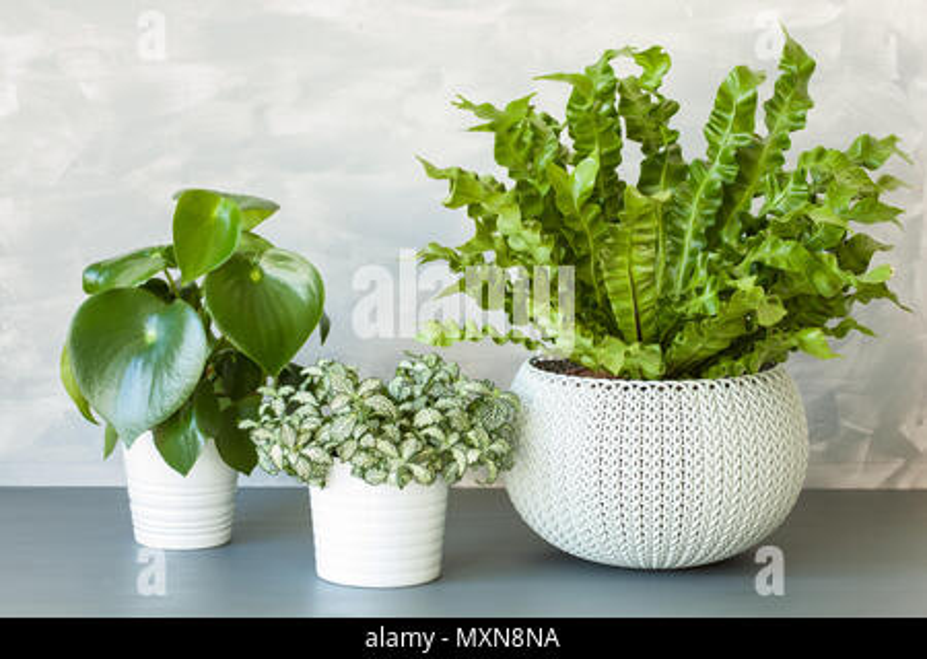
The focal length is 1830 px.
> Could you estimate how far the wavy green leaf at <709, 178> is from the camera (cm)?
Its depth is about 171.3 cm.
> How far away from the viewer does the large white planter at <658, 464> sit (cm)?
165.2 cm from the camera.
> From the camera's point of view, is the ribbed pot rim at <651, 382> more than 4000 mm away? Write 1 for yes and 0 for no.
0
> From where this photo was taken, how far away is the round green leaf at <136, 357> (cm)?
That's 169.1 cm.
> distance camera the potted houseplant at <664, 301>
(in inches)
Somewhere near 67.4 in.
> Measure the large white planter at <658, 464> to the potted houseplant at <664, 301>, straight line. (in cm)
Looks like 16.0 cm.
